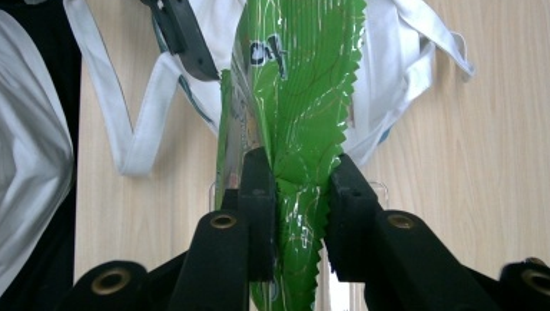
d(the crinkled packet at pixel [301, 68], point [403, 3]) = 25.8 cm
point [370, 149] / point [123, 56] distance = 26.5 cm
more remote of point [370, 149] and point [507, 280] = point [370, 149]
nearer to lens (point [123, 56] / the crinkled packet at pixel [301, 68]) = the crinkled packet at pixel [301, 68]
